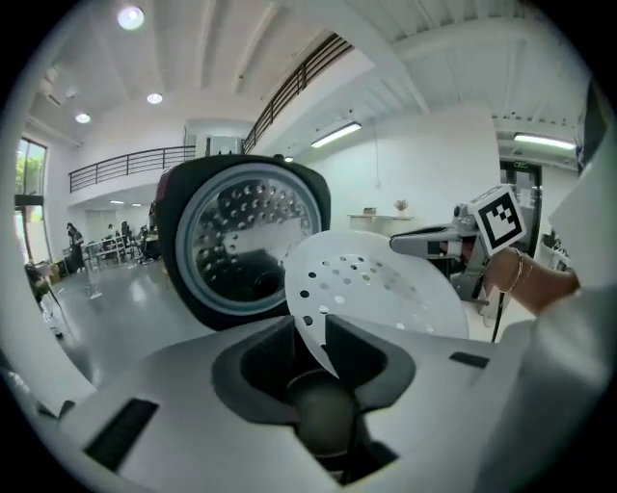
**Question:** the camera and the point at 379,225 more than 50 inches apart?
(A) Yes
(B) No
**Answer:** A

**Question:** the camera and the point at 194,302 more than 2.9 inches apart?
(A) No
(B) Yes
**Answer:** B

**Question:** the camera and the point at 175,280 more than 3 inches apart?
(A) No
(B) Yes
**Answer:** B

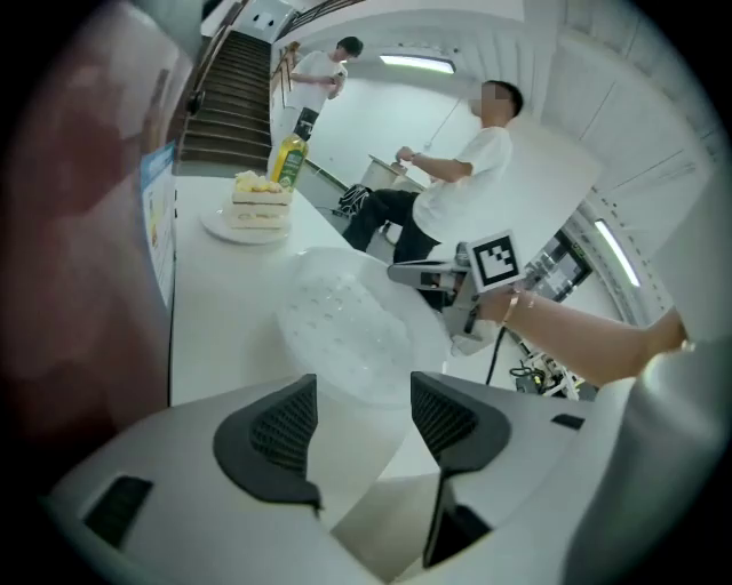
**Question:** the camera and the point at 244,152 more than 34 inches apart?
(A) No
(B) Yes
**Answer:** B

**Question:** the camera and the point at 387,330 more than 4 inches apart?
(A) Yes
(B) No
**Answer:** A

**Question:** the camera and the point at 492,319 more than 5 inches apart?
(A) Yes
(B) No
**Answer:** A

